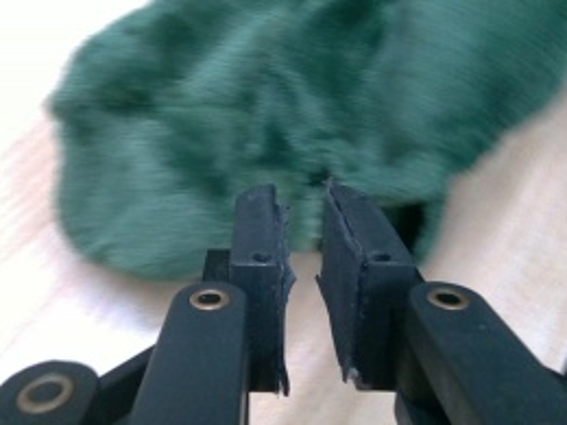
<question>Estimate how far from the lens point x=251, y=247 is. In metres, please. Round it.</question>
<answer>0.08 m.</answer>
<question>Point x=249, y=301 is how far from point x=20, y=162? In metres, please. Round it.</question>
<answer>0.15 m.</answer>
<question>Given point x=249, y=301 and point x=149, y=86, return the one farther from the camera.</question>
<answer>Point x=149, y=86.</answer>
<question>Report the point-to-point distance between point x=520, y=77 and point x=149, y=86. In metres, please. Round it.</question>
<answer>0.12 m.</answer>
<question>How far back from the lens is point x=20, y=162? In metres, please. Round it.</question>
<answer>0.19 m.</answer>
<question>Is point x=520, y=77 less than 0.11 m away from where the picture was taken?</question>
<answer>No.</answer>
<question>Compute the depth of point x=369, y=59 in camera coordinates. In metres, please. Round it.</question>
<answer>0.17 m.</answer>
